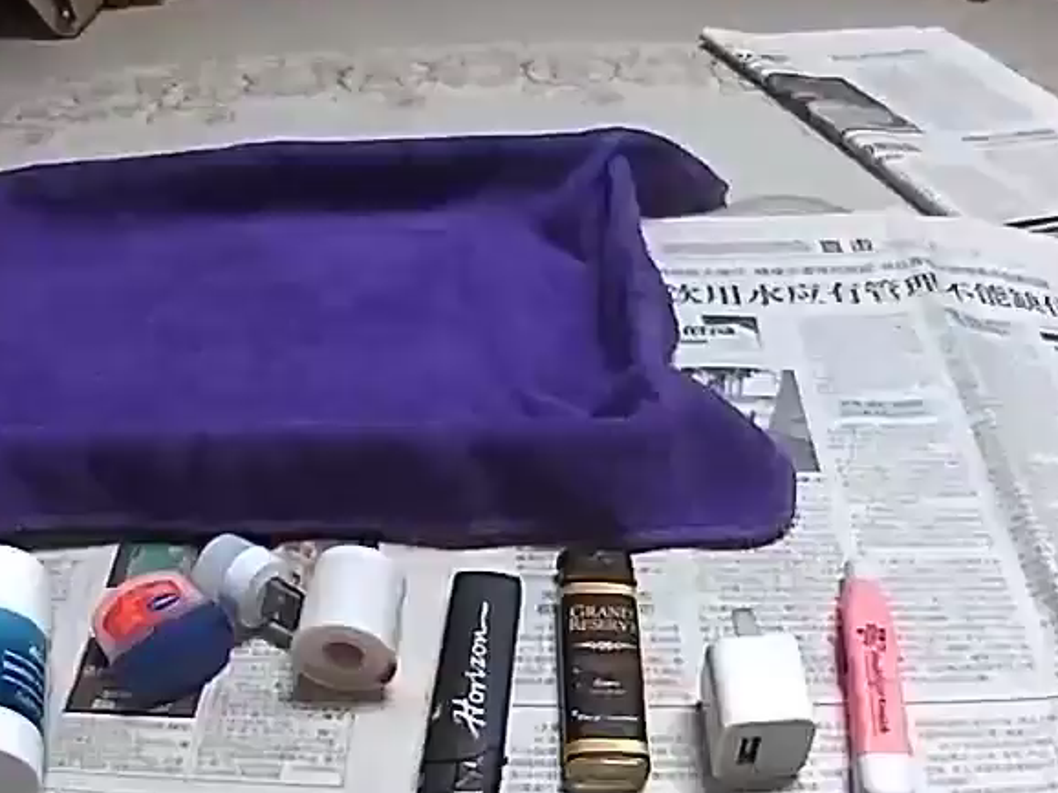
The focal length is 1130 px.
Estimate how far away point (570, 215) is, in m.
0.472
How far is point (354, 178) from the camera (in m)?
0.490
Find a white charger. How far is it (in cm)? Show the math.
Pixel: (756, 704)
Opposite edges: (699, 706), (810, 693)
Size in the image = sqrt((810 - 699)^2 + (706 - 693)^2) = 112 px
Real size ≈ 2.9 cm
Depth = focal length * real size / size in the image = 1130 * 2.9 / 112 = 29.3 cm
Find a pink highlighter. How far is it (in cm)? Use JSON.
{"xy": [879, 744], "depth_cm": 28.0}
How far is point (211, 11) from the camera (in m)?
1.987
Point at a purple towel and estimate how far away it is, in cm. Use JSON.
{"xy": [401, 339], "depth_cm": 42.7}
